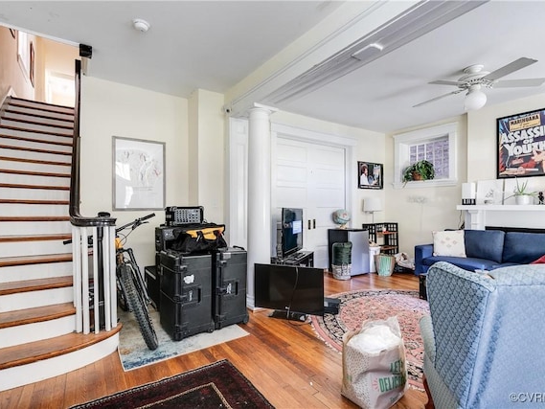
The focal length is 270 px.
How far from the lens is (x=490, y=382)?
3.58ft

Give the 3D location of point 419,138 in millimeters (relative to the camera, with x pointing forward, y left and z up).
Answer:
(5356, -2786, 1261)

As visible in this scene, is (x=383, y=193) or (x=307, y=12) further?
(x=383, y=193)

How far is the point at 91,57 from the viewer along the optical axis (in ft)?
9.39

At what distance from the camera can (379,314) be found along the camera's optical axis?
122 inches

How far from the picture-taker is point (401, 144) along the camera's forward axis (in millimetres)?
5690

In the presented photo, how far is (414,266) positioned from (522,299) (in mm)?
4016

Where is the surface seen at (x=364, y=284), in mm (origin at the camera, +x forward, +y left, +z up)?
(4335, -1422, -1237)

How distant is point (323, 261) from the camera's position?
5.22 m

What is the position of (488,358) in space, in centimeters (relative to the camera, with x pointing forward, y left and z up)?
(108, -82, -59)

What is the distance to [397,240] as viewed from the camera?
5.73 metres

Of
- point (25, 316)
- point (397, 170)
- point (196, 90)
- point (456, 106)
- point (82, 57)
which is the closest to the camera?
point (25, 316)

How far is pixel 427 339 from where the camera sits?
60.3 inches

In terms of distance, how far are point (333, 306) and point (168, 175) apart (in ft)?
9.02

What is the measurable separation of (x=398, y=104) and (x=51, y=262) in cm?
480

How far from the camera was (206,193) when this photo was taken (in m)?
3.72

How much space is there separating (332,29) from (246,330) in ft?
9.09

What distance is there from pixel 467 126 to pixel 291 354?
462 cm

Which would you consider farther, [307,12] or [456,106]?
[456,106]

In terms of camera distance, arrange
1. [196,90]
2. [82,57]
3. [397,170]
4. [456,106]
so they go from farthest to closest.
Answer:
[397,170] → [456,106] → [196,90] → [82,57]

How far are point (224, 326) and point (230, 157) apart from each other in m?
2.12

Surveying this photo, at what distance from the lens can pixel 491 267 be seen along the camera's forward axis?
11.8 feet

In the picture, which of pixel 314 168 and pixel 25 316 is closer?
pixel 25 316
